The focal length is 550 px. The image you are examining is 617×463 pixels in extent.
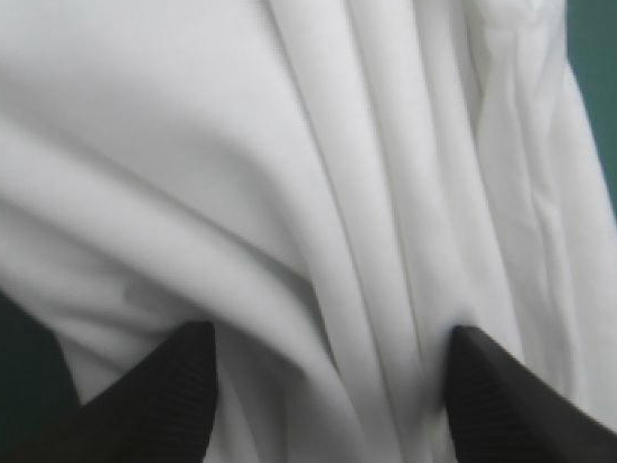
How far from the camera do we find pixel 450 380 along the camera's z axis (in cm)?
11.9

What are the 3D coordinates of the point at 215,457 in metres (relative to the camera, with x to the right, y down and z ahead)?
(-0.022, 0.053, 0.133)

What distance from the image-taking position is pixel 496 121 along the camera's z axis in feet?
0.401

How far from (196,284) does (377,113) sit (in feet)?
0.172

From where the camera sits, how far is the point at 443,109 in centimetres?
12.2

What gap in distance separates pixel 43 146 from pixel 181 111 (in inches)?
1.14

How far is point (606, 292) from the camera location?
0.442 ft

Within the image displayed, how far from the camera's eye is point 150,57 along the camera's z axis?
110 mm

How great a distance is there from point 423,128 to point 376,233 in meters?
0.025

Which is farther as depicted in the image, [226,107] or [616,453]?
[226,107]

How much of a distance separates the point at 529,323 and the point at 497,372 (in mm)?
44

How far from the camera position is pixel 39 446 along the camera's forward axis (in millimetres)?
74

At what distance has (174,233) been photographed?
11.5 centimetres

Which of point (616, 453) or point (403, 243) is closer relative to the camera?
point (616, 453)

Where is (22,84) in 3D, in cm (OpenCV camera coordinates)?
(-5.5, -2.8, 10.9)

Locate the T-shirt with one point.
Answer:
(306, 142)

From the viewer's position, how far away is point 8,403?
13.6 cm
